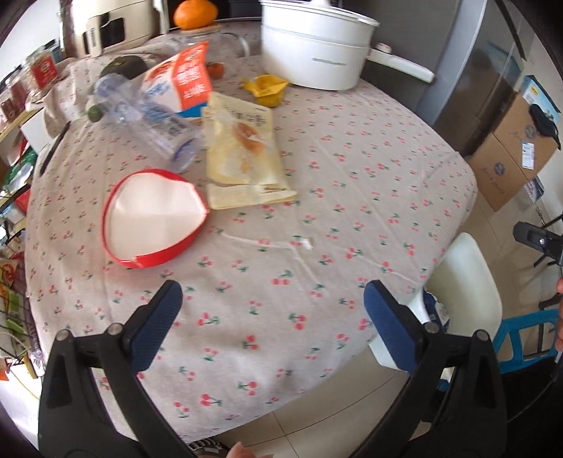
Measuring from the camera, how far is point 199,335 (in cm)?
15.0

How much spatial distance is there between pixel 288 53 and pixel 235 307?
1.260 ft

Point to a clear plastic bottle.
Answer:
(147, 119)

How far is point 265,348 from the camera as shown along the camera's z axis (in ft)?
0.490

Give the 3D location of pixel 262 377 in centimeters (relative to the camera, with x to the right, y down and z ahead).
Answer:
(-0.8, 12.0, 13.8)

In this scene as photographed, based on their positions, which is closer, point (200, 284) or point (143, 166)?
point (200, 284)

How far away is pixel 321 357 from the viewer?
15.3cm

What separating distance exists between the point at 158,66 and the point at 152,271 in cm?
31.1

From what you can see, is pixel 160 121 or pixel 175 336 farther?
pixel 160 121

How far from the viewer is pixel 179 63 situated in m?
0.223

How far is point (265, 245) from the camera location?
7.79 inches

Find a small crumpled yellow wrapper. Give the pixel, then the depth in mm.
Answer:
[267,88], 304 mm

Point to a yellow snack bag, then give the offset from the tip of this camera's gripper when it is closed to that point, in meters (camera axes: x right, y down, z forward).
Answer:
(243, 148), offset (-0.030, -0.112, 0.083)

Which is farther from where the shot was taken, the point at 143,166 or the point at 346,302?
the point at 143,166

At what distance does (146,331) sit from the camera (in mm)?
68

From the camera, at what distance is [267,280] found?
0.596 feet

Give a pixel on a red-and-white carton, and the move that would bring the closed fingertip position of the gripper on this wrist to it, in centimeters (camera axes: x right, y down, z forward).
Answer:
(179, 81), offset (-12.4, -22.3, 9.3)

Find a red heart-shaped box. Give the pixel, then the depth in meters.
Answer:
(151, 218), 0.201 meters

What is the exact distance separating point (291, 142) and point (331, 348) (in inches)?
9.53

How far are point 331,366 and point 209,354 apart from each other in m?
0.105

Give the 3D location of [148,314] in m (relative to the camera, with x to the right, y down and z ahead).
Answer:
(-0.052, 0.038, 0.074)

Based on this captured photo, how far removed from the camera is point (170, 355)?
0.449 ft
